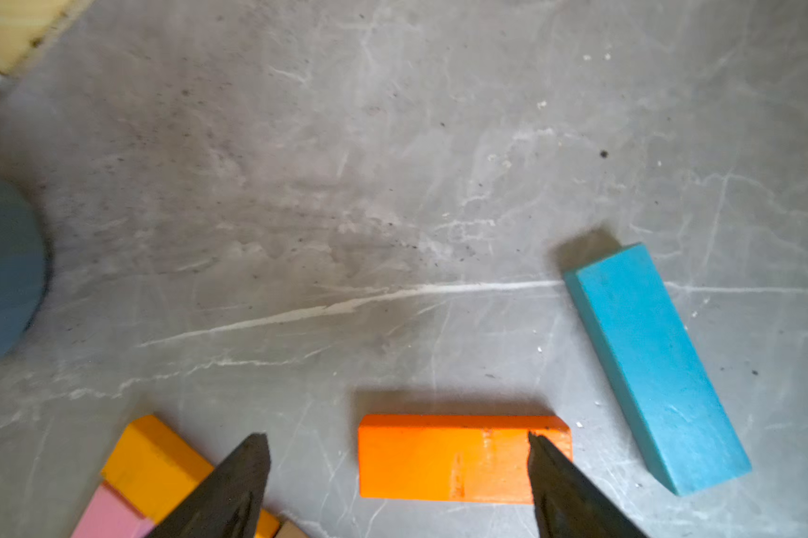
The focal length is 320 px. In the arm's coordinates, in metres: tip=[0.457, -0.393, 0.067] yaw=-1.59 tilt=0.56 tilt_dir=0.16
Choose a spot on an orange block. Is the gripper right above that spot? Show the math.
Orange block: pixel (431, 458)
Where the gripper would land: (405, 397)
Offset right in the picture ~ 0.012 m
Offset up in the picture ~ -0.021 m
Picture right, in the arm's axes = (cos(yaw), sin(yaw)) = (cos(-1.59), sin(-1.59)) = (-0.019, -1.000)
Picture up, in the arm's axes = (-sin(yaw), cos(yaw)) = (1.000, -0.019)
Move = offset right * picture right + offset up * picture up = 0.012 * (-0.019, -1.000) + (-0.021) * (1.000, -0.019) = (-0.021, -0.012) m
New position = tip + move = (0.457, -0.393) + (-0.021, -0.012) = (0.436, -0.405) m
Distance to move = sqrt((-0.021)**2 + (-0.012)**2) = 0.024 m
Lined up (within 0.02 m)? 0.024 >= 0.02, so no
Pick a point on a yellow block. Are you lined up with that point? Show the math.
Yellow block: pixel (154, 468)
Where the gripper would land: (405, 397)
Offset right in the picture ~ -0.119 m
Offset up in the picture ~ -0.030 m
Picture right, in the arm's axes = (cos(yaw), sin(yaw)) = (cos(-1.59), sin(-1.59)) = (-0.019, -1.000)
Picture up, in the arm's axes = (-sin(yaw), cos(yaw)) = (1.000, -0.019)
Move = offset right * picture right + offset up * picture up = -0.119 * (-0.019, -1.000) + (-0.030) * (1.000, -0.019) = (-0.028, 0.120) m
New position = tip + move = (0.457, -0.393) + (-0.028, 0.120) = (0.429, -0.273) m
Distance to move = sqrt((-0.028)**2 + 0.120**2) = 0.123 m
Lined up (within 0.02 m)? 0.123 >= 0.02, so no
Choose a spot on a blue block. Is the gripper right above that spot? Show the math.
Blue block: pixel (686, 437)
Where the gripper would land: (405, 397)
Offset right in the picture ~ 0.113 m
Offset up in the picture ~ -0.009 m
Picture right, in the arm's axes = (cos(yaw), sin(yaw)) = (cos(-1.59), sin(-1.59)) = (-0.019, -1.000)
Picture up, in the arm's axes = (-sin(yaw), cos(yaw)) = (1.000, -0.019)
Move = offset right * picture right + offset up * picture up = 0.113 * (-0.019, -1.000) + (-0.009) * (1.000, -0.019) = (-0.011, -0.113) m
New position = tip + move = (0.457, -0.393) + (-0.011, -0.113) = (0.446, -0.506) m
Distance to move = sqrt((-0.011)**2 + (-0.113)**2) = 0.114 m
Lined up (within 0.02 m)? 0.114 >= 0.02, so no
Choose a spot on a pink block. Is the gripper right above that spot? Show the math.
Pink block: pixel (113, 527)
Where the gripper would land: (405, 397)
Offset right in the picture ~ -0.141 m
Offset up in the picture ~ -0.058 m
Picture right, in the arm's axes = (cos(yaw), sin(yaw)) = (cos(-1.59), sin(-1.59)) = (-0.019, -1.000)
Picture up, in the arm's axes = (-sin(yaw), cos(yaw)) = (1.000, -0.019)
Move = offset right * picture right + offset up * picture up = -0.141 * (-0.019, -1.000) + (-0.058) * (1.000, -0.019) = (-0.055, 0.142) m
New position = tip + move = (0.457, -0.393) + (-0.055, 0.142) = (0.402, -0.251) m
Distance to move = sqrt((-0.055)**2 + 0.142**2) = 0.152 m
Lined up (within 0.02 m)? 0.152 >= 0.02, so no
